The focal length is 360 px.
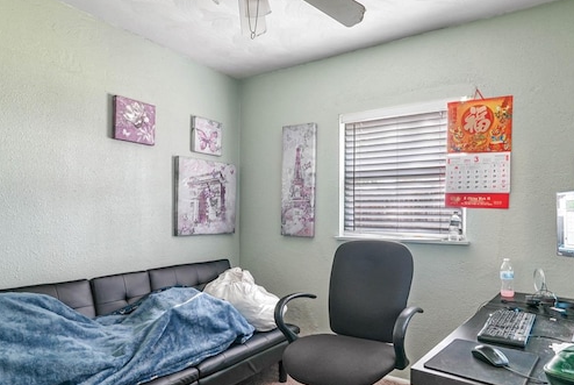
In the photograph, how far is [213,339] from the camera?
2.21m

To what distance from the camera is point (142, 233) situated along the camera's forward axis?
113 inches

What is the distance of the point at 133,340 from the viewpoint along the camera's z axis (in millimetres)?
1969

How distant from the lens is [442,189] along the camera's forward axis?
8.47ft

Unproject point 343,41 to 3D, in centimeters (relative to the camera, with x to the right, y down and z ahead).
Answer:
(44, -116, 281)

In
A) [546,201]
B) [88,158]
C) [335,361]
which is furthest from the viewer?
[88,158]

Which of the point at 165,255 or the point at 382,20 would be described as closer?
the point at 382,20

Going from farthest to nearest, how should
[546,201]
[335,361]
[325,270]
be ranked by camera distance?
[325,270] → [546,201] → [335,361]

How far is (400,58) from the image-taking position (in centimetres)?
274

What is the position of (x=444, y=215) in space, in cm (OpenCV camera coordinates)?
(115, 17, 257)

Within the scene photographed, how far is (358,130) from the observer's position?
301 cm

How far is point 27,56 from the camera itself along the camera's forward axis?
231cm

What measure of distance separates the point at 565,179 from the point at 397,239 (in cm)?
112

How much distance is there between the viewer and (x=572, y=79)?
2.10 metres

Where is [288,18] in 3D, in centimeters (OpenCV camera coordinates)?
(2, -118, 251)

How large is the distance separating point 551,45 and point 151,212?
3.01 meters

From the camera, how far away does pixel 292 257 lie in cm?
325

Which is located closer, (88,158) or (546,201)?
(546,201)

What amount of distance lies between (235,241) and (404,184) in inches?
68.4

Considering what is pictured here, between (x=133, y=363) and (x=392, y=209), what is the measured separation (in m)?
2.02

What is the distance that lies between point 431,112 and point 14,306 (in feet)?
9.17

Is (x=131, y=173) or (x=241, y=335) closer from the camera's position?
(x=241, y=335)

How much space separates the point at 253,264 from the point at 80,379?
1.95m
